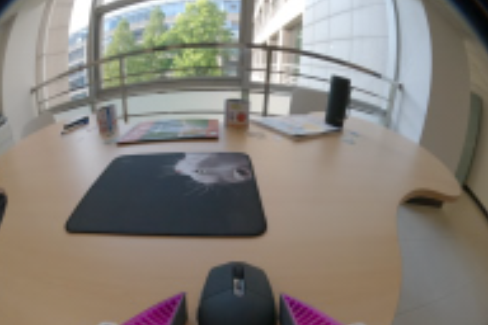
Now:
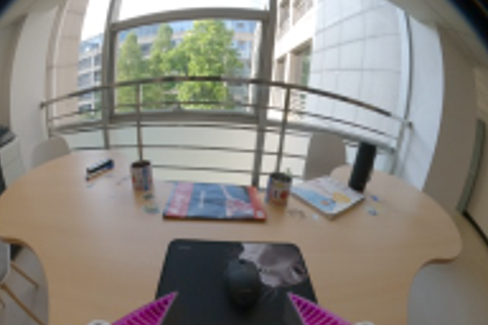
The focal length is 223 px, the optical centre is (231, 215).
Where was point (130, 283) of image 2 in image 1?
[68, 191]
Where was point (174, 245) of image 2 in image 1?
[118, 160]
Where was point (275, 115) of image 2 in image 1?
[259, 76]
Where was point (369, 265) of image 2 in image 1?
[339, 176]
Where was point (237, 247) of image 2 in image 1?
[179, 156]
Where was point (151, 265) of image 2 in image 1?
[91, 176]
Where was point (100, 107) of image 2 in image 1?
[87, 85]
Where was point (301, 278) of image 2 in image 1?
[244, 177]
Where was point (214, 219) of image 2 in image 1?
[165, 140]
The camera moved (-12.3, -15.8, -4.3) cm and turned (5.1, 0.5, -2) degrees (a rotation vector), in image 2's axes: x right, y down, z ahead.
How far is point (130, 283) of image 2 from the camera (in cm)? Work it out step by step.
In image 1: (68, 191)
Lens distortion: too large to triangulate
Depth by eye ~ 38.7 cm
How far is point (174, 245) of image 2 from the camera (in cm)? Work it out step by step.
In image 1: (118, 160)
Lens distortion: too large to triangulate
Depth by eye ~ 48.8 cm
